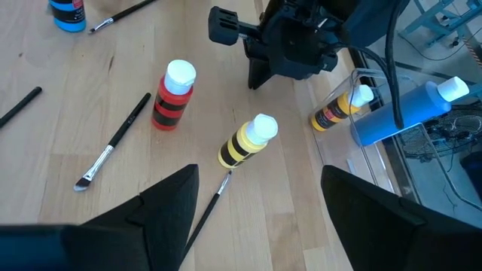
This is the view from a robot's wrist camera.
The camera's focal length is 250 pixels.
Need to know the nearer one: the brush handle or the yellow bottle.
The brush handle, I think.
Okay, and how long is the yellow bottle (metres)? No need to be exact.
Roughly 0.10 m at its longest.
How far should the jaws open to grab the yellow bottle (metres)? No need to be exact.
Best guess: 0.03 m.
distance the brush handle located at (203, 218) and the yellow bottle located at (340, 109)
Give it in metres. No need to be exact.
Around 0.25 m, point to point.
